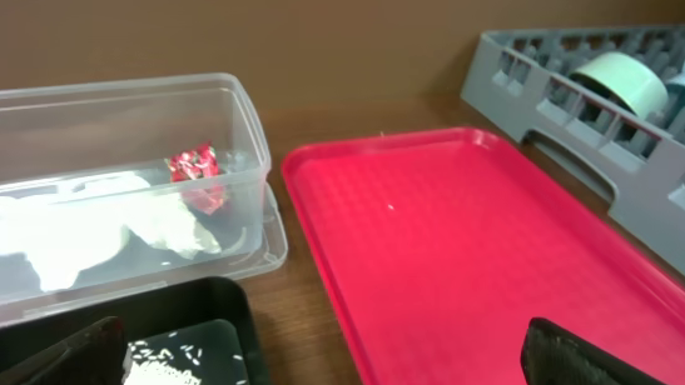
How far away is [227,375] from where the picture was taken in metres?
0.277

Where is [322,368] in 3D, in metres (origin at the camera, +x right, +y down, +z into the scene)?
(-0.015, 0.127, 0.291)

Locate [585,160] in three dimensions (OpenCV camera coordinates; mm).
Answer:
(283, -37, 481)

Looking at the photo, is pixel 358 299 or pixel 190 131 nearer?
pixel 358 299

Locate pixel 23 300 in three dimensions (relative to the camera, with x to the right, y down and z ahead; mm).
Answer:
(-251, 85, 307)

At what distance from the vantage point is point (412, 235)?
0.404 meters

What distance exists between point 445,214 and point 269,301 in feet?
0.678

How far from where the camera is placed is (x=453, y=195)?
45.9cm

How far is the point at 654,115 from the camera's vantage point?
488mm

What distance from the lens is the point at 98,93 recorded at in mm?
377

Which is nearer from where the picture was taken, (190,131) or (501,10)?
(190,131)

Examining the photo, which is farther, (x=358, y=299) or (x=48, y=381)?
(x=358, y=299)

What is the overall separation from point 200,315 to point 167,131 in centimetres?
21.7

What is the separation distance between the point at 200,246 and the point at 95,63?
12.74 inches

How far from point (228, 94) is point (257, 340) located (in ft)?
0.863

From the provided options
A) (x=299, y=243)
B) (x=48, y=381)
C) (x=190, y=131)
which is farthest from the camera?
(x=190, y=131)

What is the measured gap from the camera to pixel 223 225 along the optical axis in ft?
1.053

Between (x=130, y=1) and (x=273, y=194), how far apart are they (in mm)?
284

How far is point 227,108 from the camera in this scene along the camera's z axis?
1.408ft

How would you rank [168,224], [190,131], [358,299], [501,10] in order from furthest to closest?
1. [501,10]
2. [190,131]
3. [358,299]
4. [168,224]

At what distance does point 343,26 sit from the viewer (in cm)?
56.5

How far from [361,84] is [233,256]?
14.83 inches

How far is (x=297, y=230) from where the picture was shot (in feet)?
1.308
